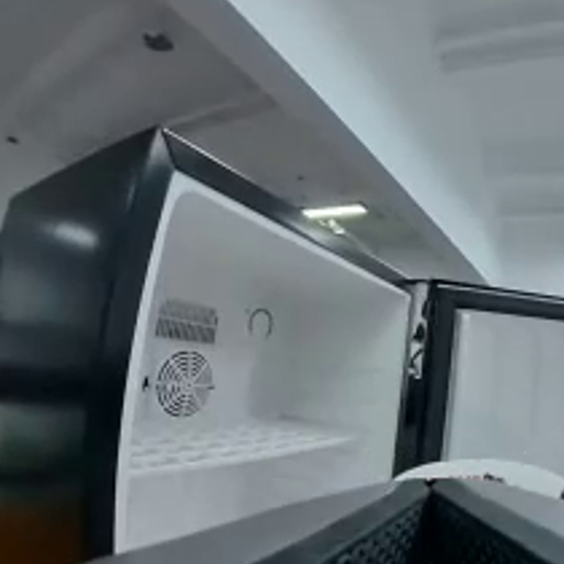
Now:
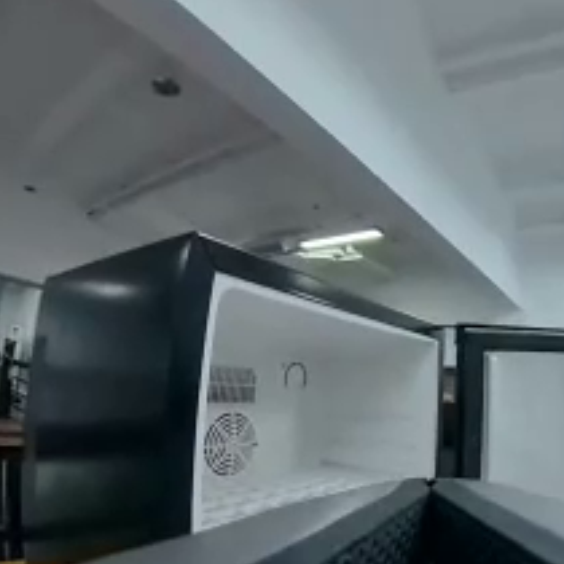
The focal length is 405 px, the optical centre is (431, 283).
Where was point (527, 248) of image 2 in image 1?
[511, 236]
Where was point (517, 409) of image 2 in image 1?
[486, 374]
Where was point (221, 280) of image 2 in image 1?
[180, 181]
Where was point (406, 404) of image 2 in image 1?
[372, 358]
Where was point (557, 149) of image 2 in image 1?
[548, 139]
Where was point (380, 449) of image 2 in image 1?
[342, 404]
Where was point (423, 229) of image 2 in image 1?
[408, 207]
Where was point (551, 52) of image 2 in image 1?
[551, 40]
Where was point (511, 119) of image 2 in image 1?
[505, 105]
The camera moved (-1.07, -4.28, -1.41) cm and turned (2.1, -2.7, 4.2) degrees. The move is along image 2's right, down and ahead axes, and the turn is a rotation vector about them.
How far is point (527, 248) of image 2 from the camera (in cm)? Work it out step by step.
Same point in image 1: (511, 236)
Lens distortion: small
With the camera's turn undone = (511, 236) rotated by (-2.1, 2.7, -4.2) degrees = (528, 244)
Shift in y = 244 - 248 = -4 px, too small to triangulate
Estimated depth ≈ 517.2 cm
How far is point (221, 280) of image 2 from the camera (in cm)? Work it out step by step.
Same point in image 1: (180, 181)
Lens distortion: too large to triangulate
Estimated depth ≈ 25.4 cm
